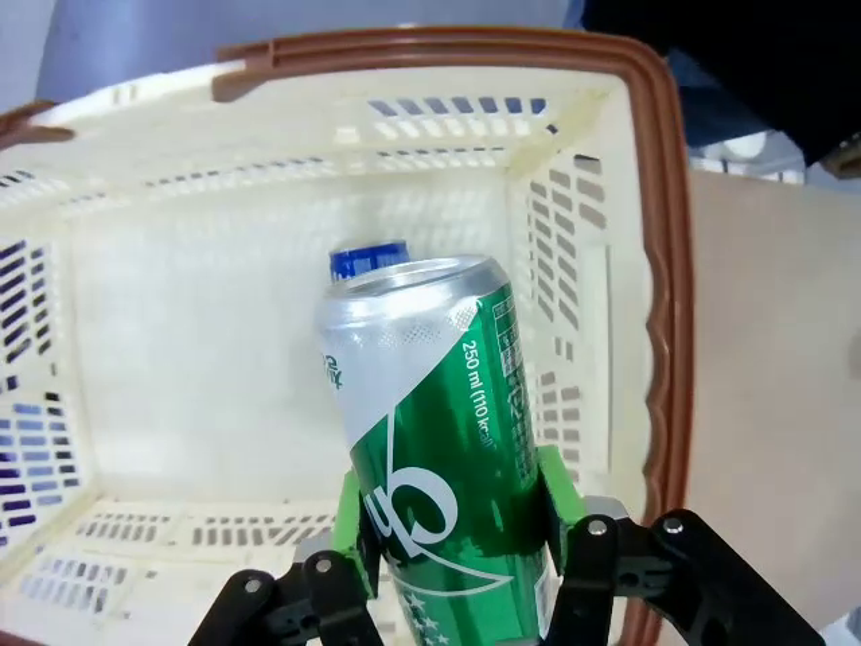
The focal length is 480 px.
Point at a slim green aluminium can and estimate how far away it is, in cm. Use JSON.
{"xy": [420, 339], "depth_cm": 9.7}
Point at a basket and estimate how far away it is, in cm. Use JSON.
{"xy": [178, 205], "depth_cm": 30.7}
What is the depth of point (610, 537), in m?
0.092
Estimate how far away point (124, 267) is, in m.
0.310
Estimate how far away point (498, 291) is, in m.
0.102
